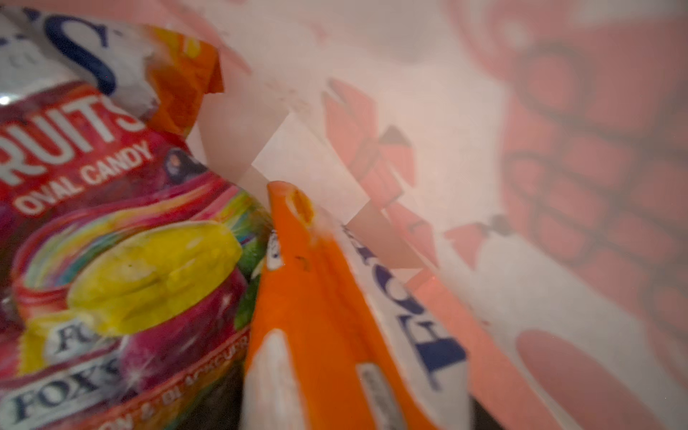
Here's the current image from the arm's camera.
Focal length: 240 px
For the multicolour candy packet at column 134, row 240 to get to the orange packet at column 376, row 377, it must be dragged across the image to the right.
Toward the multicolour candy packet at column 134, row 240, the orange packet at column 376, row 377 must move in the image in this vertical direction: up.
